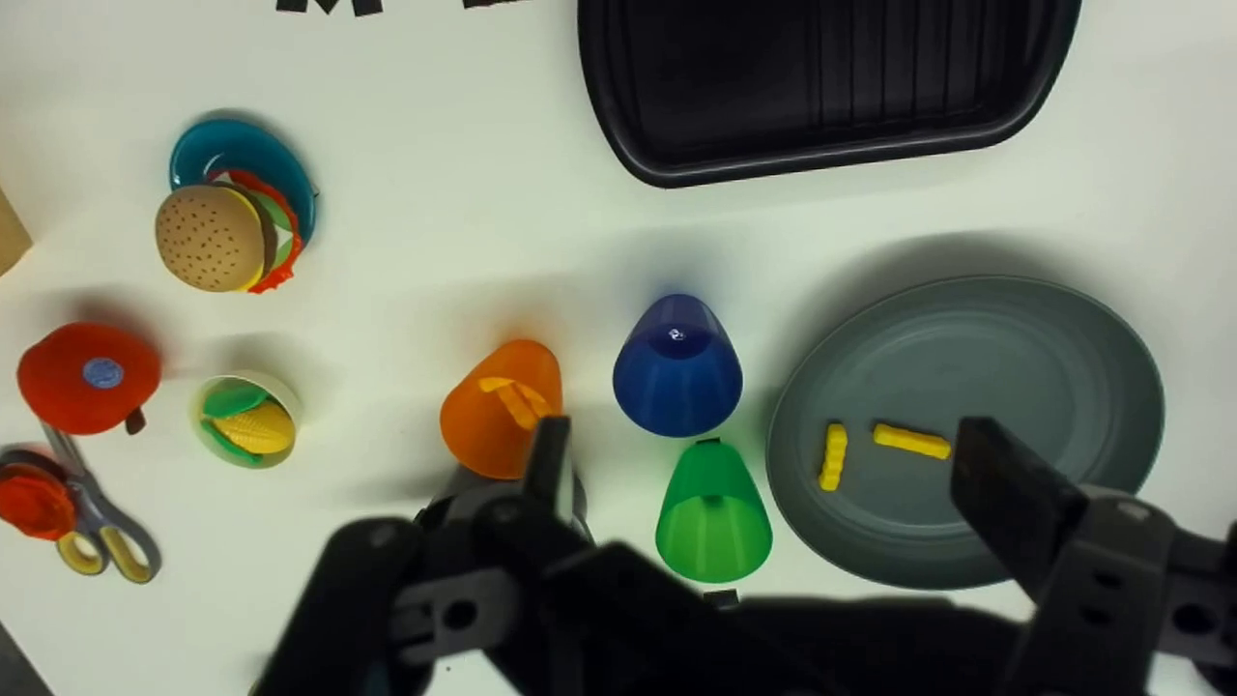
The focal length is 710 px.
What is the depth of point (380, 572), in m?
0.10
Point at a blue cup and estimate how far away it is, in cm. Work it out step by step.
Position in the image: (676, 371)
Opposite edges: (642, 427), (718, 320)
Size in the image = √((718 − 642)² + (427 − 320)²) = 131 px
Physical size ≈ 8.3 cm
Distance = focal length × physical size / size in the image = 710 × 8.3 / 131 = 45.0 cm
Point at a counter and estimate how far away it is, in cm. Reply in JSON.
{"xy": [435, 145], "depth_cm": 45.4}
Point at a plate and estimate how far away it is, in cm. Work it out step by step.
Position in the image: (1053, 359)
Opposite edges: (797, 535), (1120, 319)
Size in the image = √((1120 − 797)² + (535 − 319)²) = 389 px
Physical size ≈ 25.9 cm
Distance = focal length × physical size / size in the image = 710 × 25.9 / 389 = 47.3 cm
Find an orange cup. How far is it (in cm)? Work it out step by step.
Position in the image: (485, 426)
Opposite edges: (464, 467), (544, 344)
Size in the image = √((544 − 464)² + (467 − 344)²) = 147 px
Physical size ≈ 9.9 cm
Distance = focal length × physical size / size in the image = 710 × 9.9 / 147 = 47.8 cm
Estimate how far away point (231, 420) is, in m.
0.51
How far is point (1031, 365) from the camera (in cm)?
48.2
